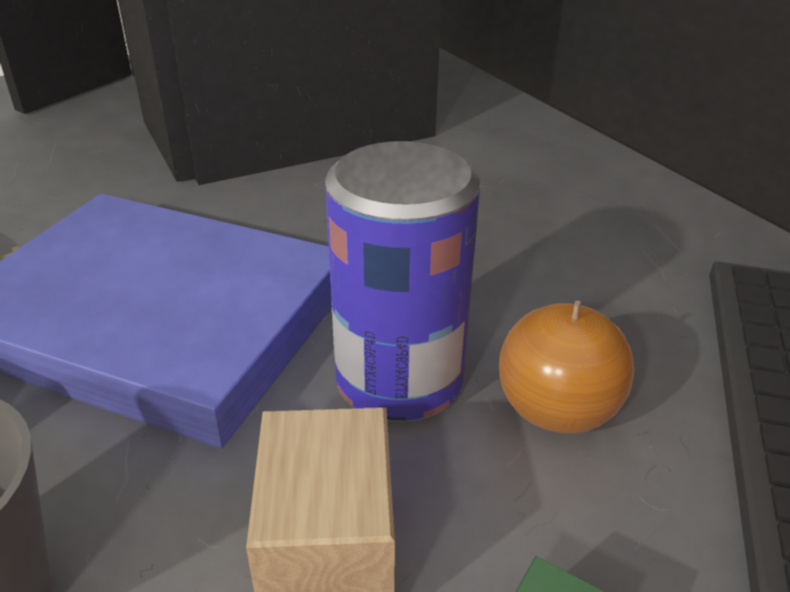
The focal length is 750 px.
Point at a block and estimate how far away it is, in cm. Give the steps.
Location: (322, 503)
Edges: (252, 499), (391, 499)
Span in pixels = 391 − 252 = 139 px
Physical span ≈ 4.9 cm
Depth = focal length × physical span ÷ span in pixels = 750 × 4.9 ÷ 139 = 26.4 cm
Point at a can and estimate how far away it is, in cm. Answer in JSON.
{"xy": [401, 275], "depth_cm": 31.0}
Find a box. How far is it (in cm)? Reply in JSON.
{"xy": [160, 313], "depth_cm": 39.1}
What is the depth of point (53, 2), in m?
0.643
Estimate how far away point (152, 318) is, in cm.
38.7
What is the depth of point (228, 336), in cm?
37.6
